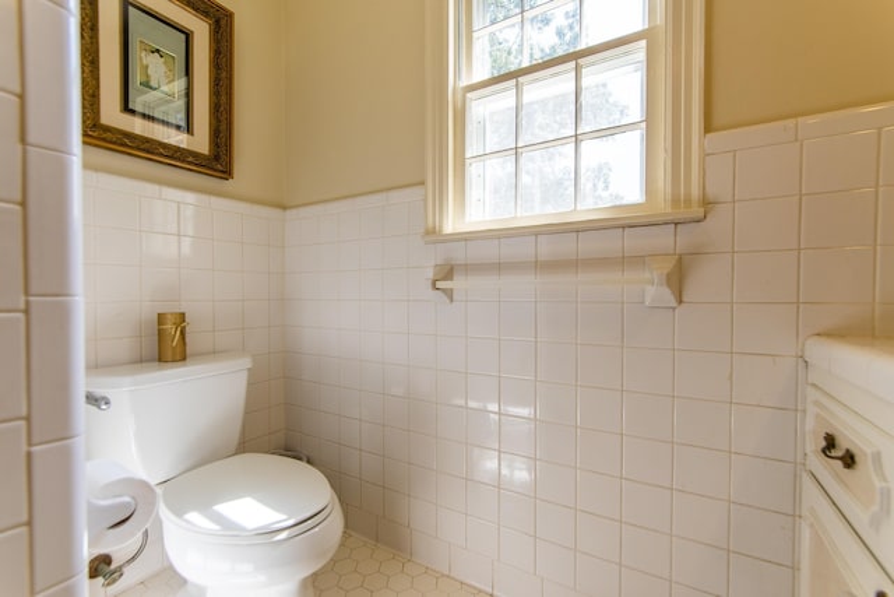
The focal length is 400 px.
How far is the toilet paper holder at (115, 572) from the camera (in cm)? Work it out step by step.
Edge pixels: (88, 572), (148, 541)
Real size ≈ 12.6 cm
Size in the image = √((148 − 88)² + (572 − 541)²) = 68 px
Depth = focal length × real size / size in the image = 400 × 12.6 / 68 = 74.1 cm
